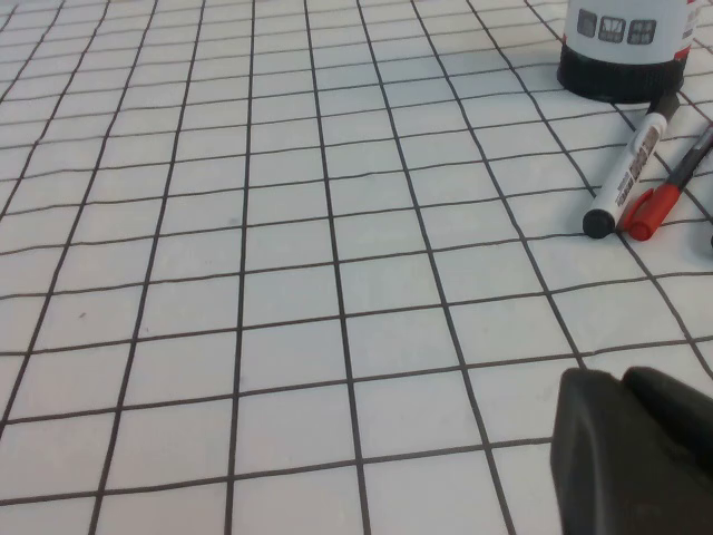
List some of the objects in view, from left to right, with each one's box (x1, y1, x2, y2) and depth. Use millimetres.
- white marker: [583, 94, 680, 239]; 335 mm
- red marker: [621, 126, 713, 241]; 340 mm

